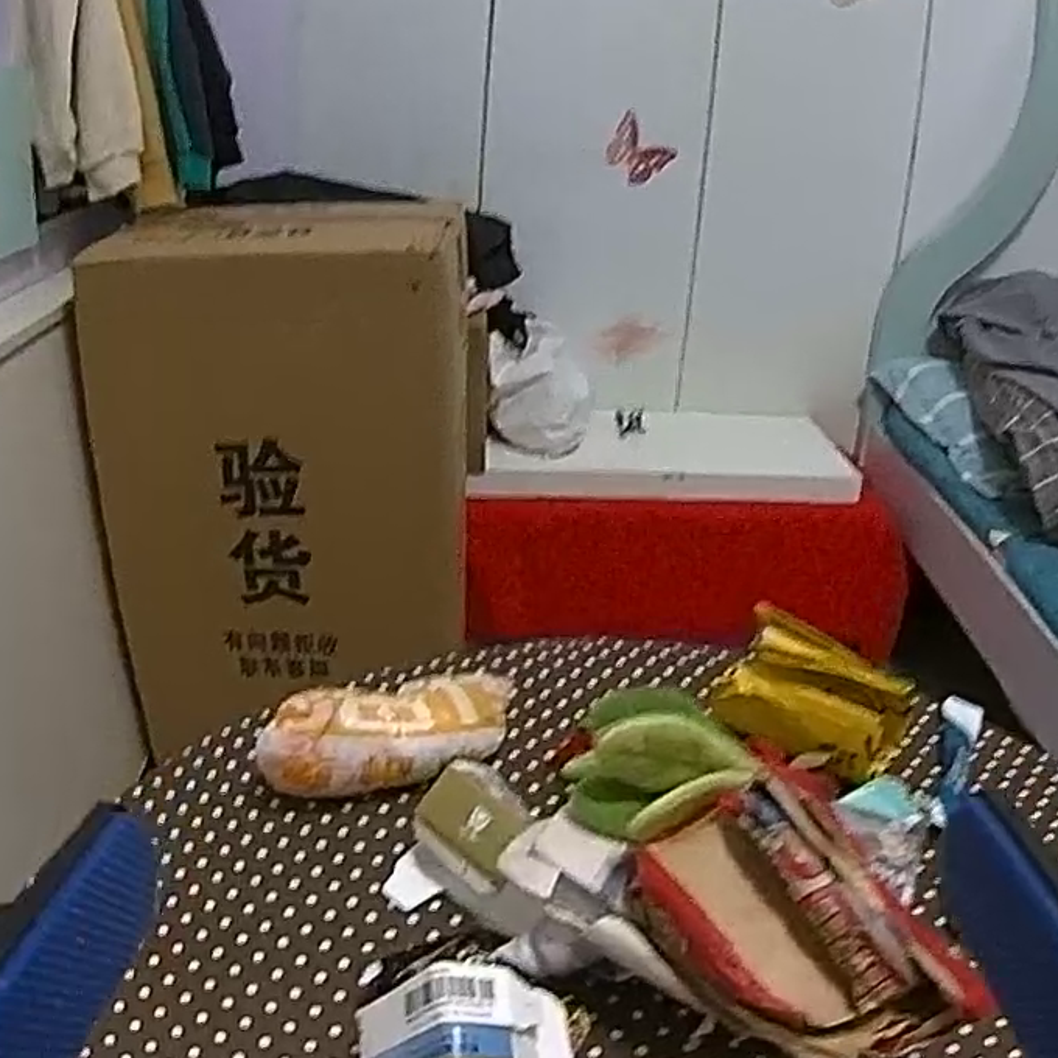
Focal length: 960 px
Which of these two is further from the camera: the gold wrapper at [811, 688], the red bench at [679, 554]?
The red bench
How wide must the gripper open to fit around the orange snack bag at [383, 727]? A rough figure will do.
5 centimeters
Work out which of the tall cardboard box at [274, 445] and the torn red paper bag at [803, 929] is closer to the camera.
The torn red paper bag
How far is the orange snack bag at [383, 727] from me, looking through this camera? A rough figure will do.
42 centimeters
